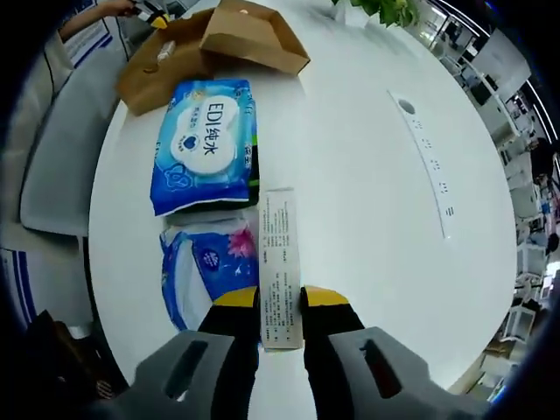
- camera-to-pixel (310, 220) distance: 7.9 inches.
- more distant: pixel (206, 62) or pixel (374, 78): Pixel (374, 78).
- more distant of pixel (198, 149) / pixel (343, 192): Pixel (343, 192).
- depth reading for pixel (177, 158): 6.4 inches.
